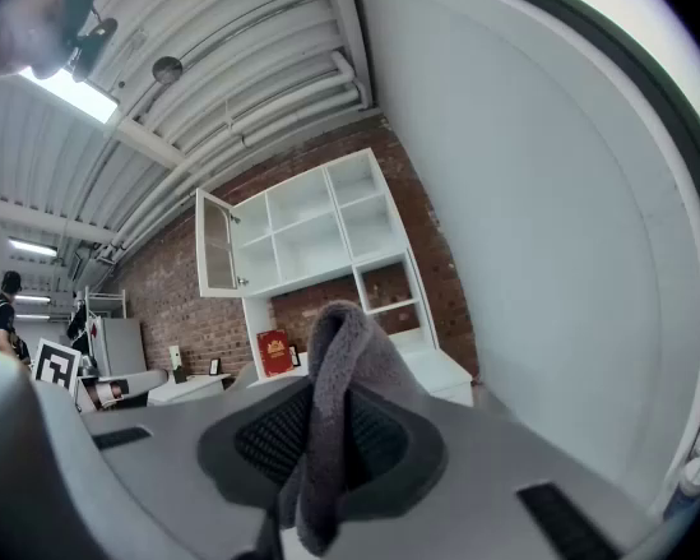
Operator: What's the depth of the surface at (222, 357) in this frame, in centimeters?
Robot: 139.2 centimeters
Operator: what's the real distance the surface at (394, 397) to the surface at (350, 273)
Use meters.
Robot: 1.209 meters
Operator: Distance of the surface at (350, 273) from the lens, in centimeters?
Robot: 128.4 centimeters
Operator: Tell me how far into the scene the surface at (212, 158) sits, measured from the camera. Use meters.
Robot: 1.306 meters
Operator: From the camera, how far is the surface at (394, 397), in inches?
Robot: 3.1 inches
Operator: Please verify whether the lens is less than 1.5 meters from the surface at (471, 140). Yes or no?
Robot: Yes
